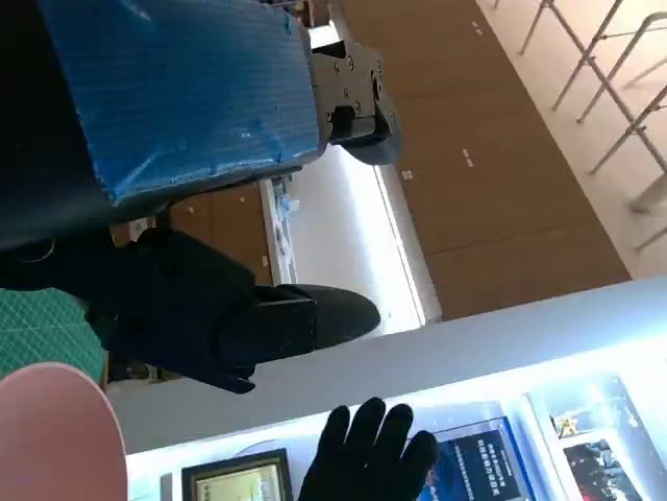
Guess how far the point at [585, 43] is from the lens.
273.8 centimeters.
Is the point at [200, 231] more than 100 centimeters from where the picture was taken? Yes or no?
Yes.
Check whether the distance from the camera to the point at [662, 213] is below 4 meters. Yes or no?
Yes.
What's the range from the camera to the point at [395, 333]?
100.3 centimeters.
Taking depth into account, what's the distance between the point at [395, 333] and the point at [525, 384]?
38.7 centimeters.
